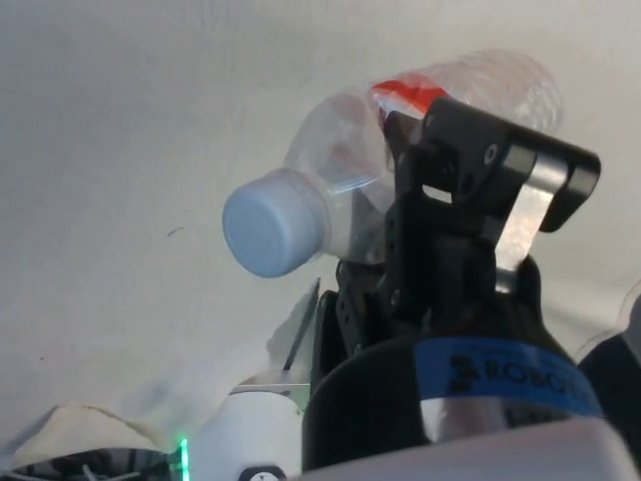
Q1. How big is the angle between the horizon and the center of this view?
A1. ~44°

